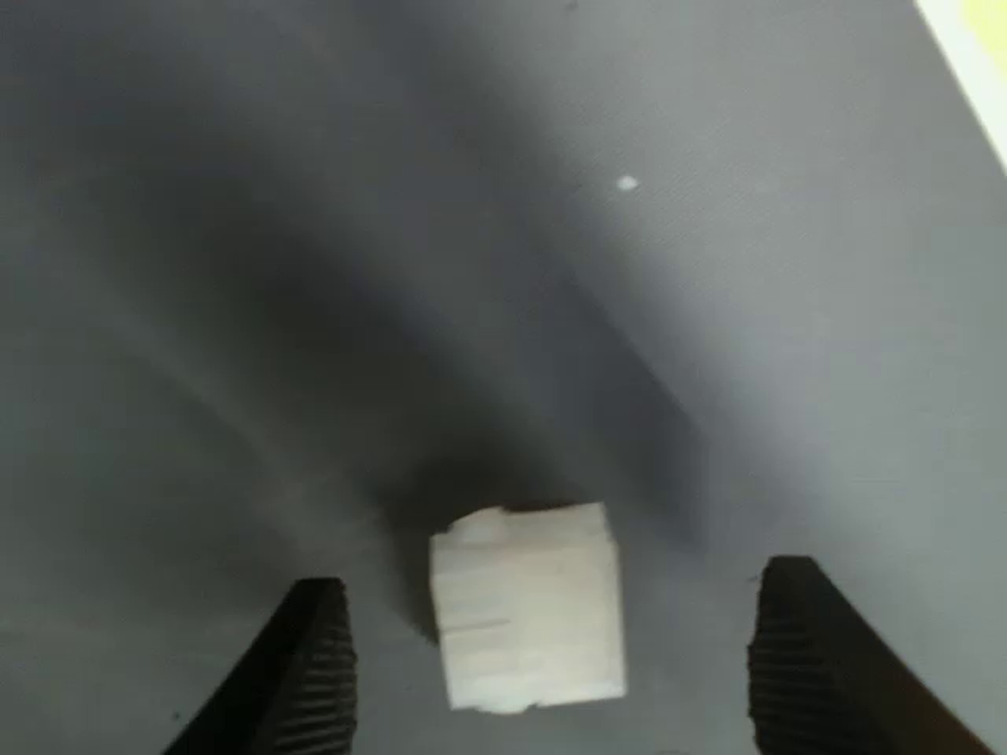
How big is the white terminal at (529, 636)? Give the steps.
True size ≈ 2.6 cm
Opposite edges: (519, 512), (535, 705)
Apparent size = sqrt((535 - 519)^2 + (705 - 512)^2) = 194 px
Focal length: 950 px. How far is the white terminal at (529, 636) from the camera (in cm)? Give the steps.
Depth = focal length * true size / apparent size = 950 * 2.6 / 194 = 12.7 cm
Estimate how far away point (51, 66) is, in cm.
10.1
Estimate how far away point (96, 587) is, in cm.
12.5
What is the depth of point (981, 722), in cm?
8.1
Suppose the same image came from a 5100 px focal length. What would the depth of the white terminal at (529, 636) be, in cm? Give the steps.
Depth = focal length * true size / apparent size = 5100 * 2.6 / 194 = 68.4 cm
